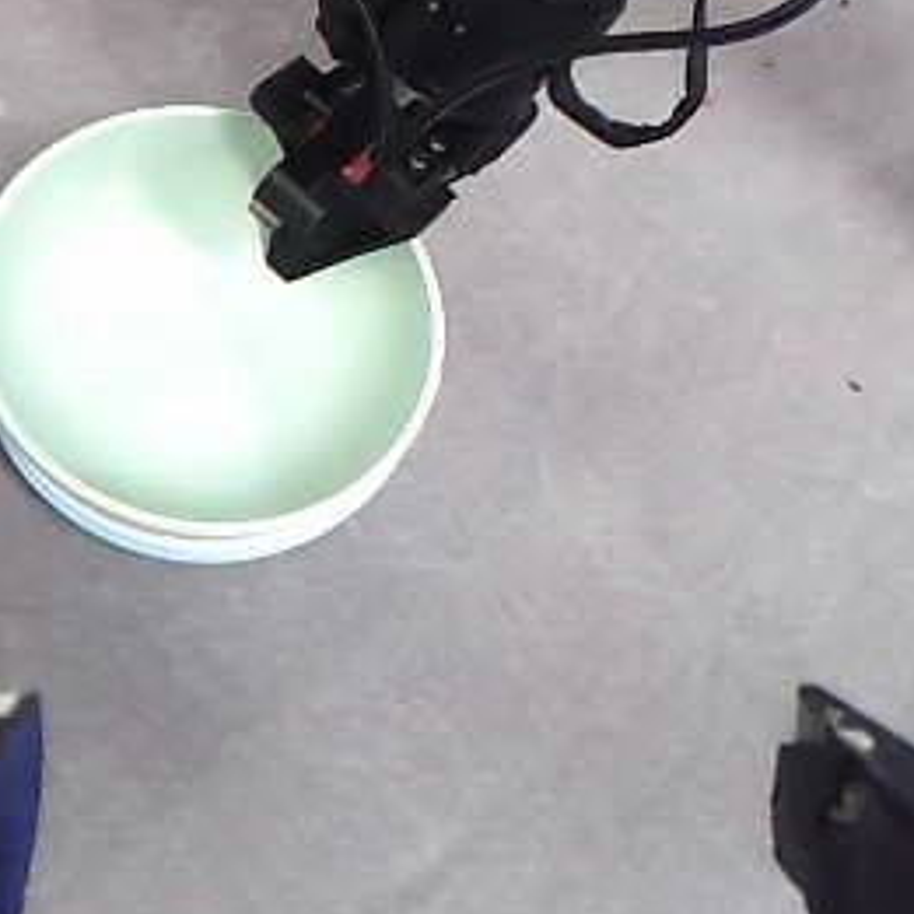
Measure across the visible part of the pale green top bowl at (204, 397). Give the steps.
Actual size ≈ 14.7 cm
Edges: (10, 187), (379, 478)
Size in pixels = √((379 − 10)² + (478 − 187)²) = 470 px
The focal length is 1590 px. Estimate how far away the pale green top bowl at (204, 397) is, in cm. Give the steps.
Distance = focal length × actual size / size in pixels = 1590 × 14.7 / 470 = 49.7 cm
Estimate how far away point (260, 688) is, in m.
0.505
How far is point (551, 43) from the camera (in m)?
0.407
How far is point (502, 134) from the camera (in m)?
0.453
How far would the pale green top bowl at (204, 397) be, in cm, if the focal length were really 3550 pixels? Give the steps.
Distance = focal length × actual size / size in pixels = 3550 × 14.7 / 470 = 111.0 cm
